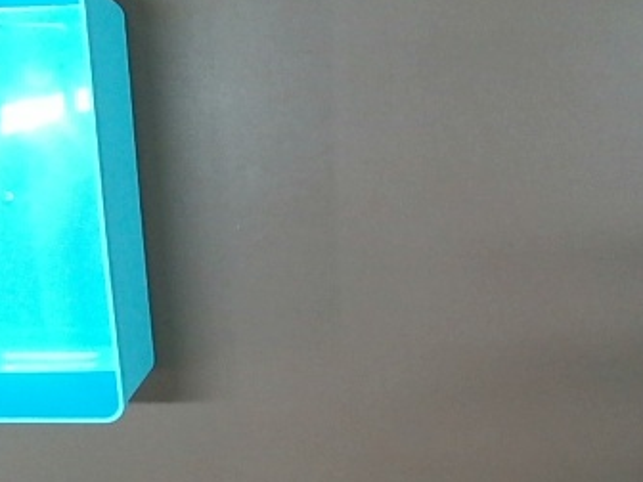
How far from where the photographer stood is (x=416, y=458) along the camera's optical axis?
0.631 metres

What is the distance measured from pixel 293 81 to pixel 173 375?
26.8 centimetres

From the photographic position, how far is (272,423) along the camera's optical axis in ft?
2.104

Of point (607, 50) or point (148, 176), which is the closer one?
point (607, 50)

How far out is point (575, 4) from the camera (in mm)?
578

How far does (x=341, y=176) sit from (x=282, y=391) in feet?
0.622

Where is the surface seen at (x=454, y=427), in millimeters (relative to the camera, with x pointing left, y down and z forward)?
(-115, 161, 624)

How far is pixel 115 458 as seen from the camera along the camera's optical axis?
66.1 cm

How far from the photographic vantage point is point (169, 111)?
2.042ft

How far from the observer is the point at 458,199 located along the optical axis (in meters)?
0.603

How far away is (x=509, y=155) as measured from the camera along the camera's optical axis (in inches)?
23.44

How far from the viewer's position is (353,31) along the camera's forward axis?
23.58 inches

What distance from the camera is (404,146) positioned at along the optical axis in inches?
23.76

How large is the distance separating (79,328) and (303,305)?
0.628 feet

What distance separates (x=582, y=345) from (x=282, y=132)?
0.305m

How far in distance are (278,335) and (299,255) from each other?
7.1cm

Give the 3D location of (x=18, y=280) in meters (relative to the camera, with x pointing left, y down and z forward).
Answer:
(0.254, 0.034, 0.647)

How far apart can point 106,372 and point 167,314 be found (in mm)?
71

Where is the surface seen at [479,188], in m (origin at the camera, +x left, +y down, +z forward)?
(-0.128, -0.042, 0.600)

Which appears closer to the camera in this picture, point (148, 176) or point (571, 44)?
point (571, 44)
